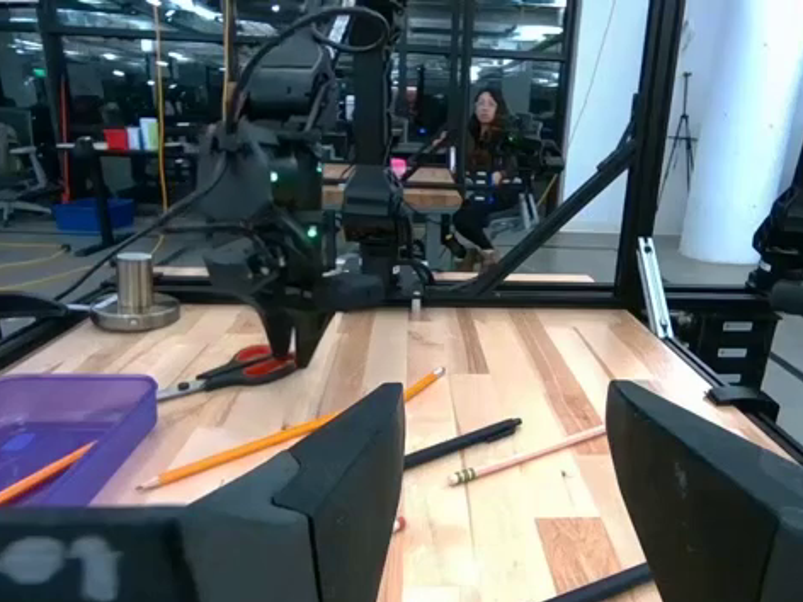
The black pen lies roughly 371 millimetres from the fingertips.
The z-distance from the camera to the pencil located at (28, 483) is 370 millimetres.
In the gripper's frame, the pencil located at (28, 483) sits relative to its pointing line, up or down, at 181 millimetres down.
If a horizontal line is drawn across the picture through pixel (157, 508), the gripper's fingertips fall above it.
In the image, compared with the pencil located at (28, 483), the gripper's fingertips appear higher.
